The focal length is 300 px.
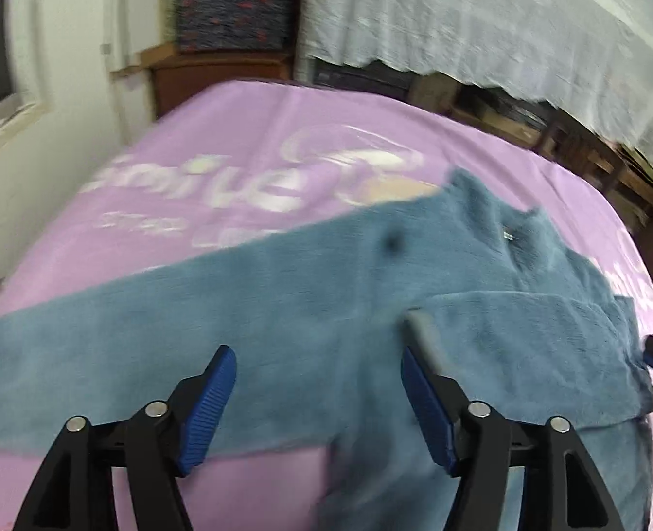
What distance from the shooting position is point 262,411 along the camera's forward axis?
126 millimetres

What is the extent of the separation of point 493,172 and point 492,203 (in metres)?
0.177

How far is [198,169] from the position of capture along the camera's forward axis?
0.268 meters

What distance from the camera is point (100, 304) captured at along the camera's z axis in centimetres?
14.3

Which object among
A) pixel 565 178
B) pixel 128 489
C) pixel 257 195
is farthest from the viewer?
pixel 565 178

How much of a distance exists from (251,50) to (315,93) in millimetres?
838

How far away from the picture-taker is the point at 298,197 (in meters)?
0.253

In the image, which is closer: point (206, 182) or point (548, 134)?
point (206, 182)

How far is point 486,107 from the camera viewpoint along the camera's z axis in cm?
90.5

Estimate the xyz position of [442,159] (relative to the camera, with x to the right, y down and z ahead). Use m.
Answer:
(0.151, -0.137, 0.349)

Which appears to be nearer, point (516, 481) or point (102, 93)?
point (516, 481)

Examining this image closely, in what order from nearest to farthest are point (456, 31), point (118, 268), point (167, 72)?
point (118, 268), point (456, 31), point (167, 72)

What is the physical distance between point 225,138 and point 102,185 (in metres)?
0.151

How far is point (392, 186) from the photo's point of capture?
11.13 inches

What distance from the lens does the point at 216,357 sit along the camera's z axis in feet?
0.329

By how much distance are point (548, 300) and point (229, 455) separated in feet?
0.812

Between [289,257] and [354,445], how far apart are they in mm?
115

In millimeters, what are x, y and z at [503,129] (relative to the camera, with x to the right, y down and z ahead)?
(692, -532, 927)

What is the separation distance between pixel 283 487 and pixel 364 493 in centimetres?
3.8

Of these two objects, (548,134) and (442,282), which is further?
(548,134)

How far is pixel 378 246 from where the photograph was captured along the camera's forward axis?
196 millimetres

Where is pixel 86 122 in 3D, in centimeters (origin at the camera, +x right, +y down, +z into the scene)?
(-85.8, -52.3, 71.8)

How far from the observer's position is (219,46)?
0.942 metres
